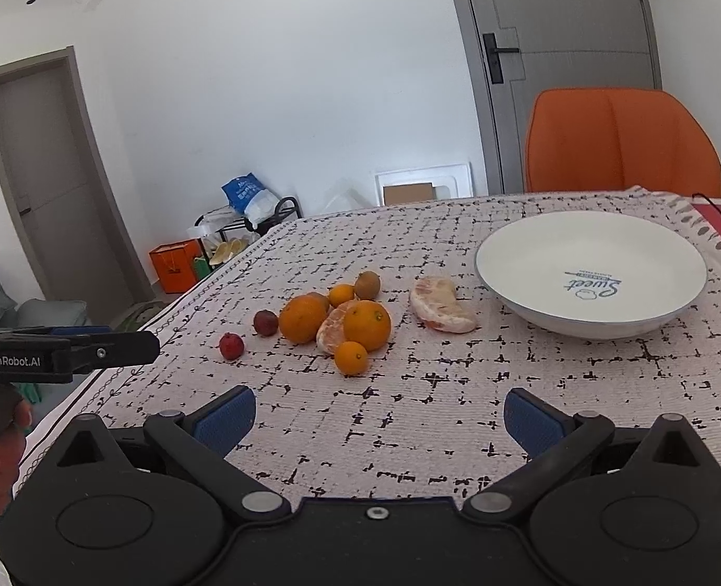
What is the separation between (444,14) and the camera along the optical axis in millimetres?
1360

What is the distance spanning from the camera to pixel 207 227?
6.842 feet

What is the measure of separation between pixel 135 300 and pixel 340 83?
215.1 cm

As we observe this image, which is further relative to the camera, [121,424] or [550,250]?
[550,250]

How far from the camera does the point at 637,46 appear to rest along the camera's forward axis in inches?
43.40

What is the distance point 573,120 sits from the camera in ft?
2.200

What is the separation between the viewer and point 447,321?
0.295 metres

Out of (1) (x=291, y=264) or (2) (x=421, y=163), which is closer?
(1) (x=291, y=264)

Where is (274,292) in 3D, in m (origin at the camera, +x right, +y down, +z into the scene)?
(-0.098, -0.001, 0.436)

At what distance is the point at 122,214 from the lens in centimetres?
241.0

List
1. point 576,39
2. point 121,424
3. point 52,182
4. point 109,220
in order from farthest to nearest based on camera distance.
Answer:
point 109,220 > point 52,182 > point 576,39 > point 121,424

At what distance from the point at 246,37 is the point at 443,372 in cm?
209.8

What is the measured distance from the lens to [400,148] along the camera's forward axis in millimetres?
1762

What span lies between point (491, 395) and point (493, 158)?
64.11 inches

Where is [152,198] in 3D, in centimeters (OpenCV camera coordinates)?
(-147.4, -66.8, 242.5)

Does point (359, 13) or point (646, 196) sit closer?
point (646, 196)

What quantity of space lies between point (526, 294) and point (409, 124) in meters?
1.590

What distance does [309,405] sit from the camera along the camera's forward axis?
26.8cm

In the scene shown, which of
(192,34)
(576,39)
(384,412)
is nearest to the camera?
(384,412)

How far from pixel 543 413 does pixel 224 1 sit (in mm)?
2334

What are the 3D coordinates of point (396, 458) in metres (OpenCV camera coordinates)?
(0.020, 0.095, 0.210)

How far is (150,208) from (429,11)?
2217 mm

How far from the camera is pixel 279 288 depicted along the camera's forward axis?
448mm
